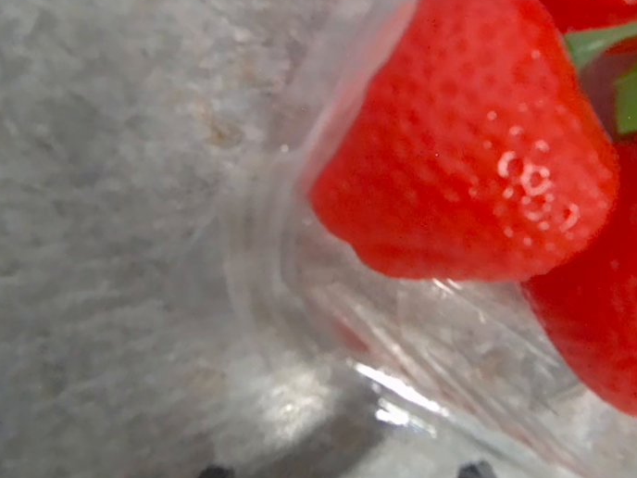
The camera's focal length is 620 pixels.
- From this vantage point, how far off is the full punnet @ (443,371), in inches?
- Approx. 4.5 in
- From the camera's viewpoint, is pixel (599,6) closer in than pixel (362,276)?
- Yes
- Please determine whether pixel (518,402) is closer to the camera than pixel (3,93).
- No
- What's the length of the vector from pixel (360,326) to the full punnet @ (443,371), in inches?
- Approx. 0.7 in
- Depth to pixel (116,182), please. Use inches.
- Approx. 3.5 in
